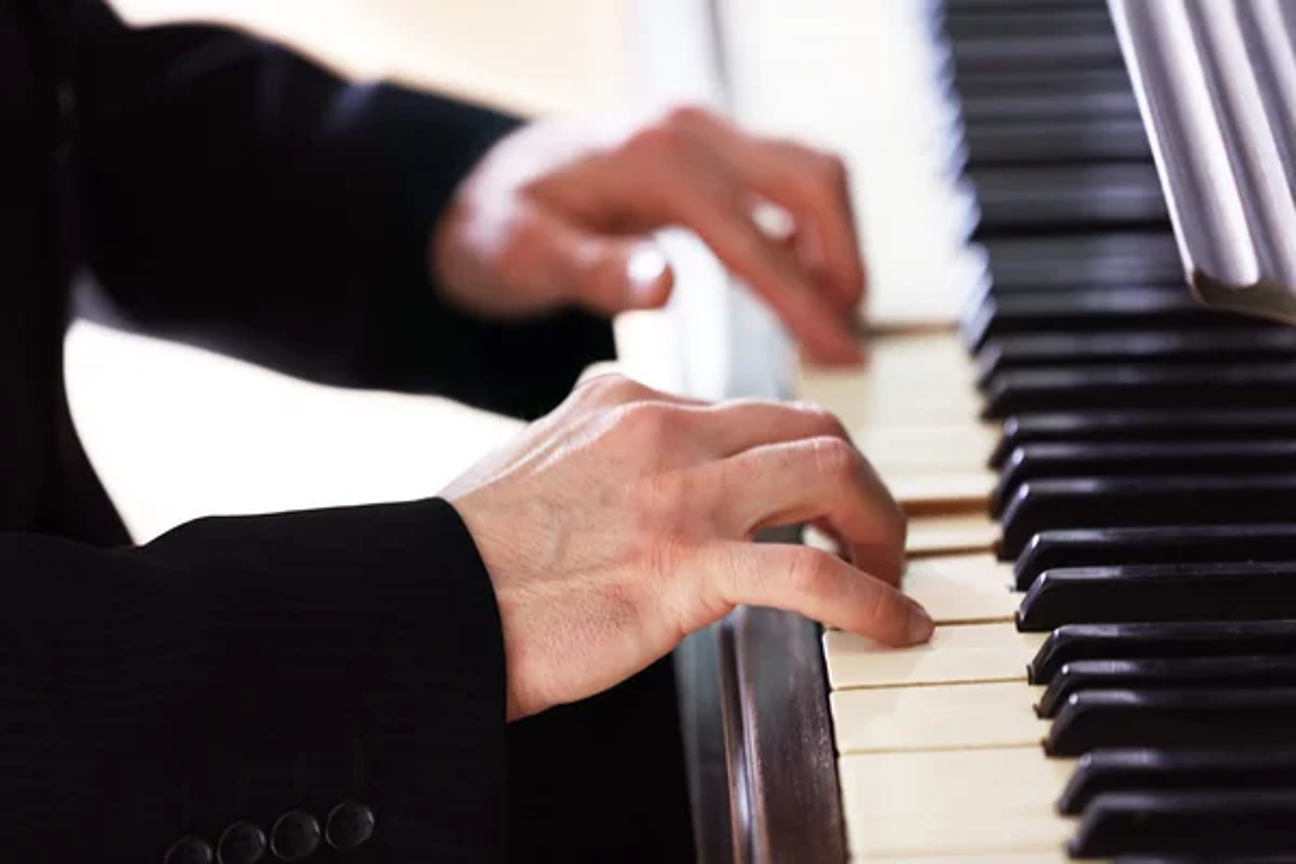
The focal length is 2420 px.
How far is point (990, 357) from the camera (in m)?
0.668
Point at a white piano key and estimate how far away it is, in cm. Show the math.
Location: (936, 718)
Endpoints: (834, 720), (1046, 720)
Size in the image = 1046 - 834 = 212 px
Real size: about 4.8 cm
Distance = focal length * real size / size in the image = 2420 * 4.8 / 212 = 54.8 cm
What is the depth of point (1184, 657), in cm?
54.7
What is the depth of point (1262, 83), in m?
0.590
